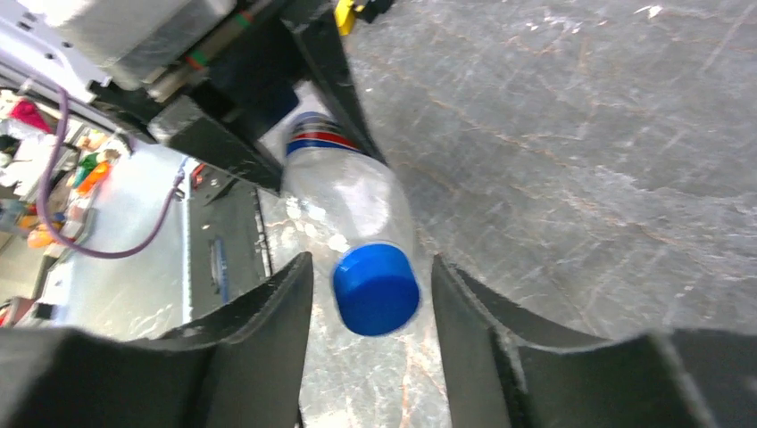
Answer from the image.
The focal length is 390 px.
Question: closest to cam between the blue cap located at [377, 292] and the bottle located at [348, 209]?
Answer: The blue cap

Question: Set the gripper width for the blue cap located at [377, 292]: how wide is it? In centimeters, please.
Answer: Approximately 2.7cm

